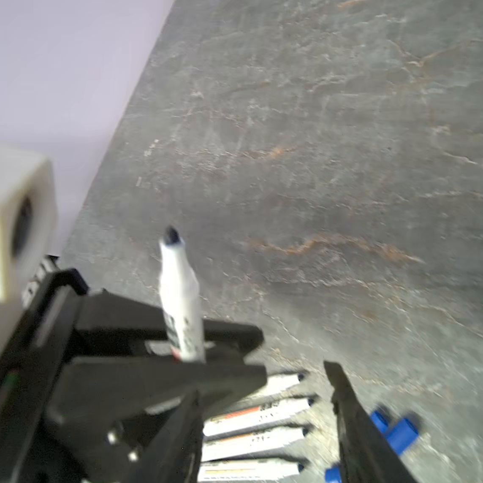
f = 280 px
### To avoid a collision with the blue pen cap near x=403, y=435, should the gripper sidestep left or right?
left

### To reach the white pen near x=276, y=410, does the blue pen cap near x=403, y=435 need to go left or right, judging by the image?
left

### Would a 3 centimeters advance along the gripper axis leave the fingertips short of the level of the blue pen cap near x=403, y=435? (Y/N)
Y

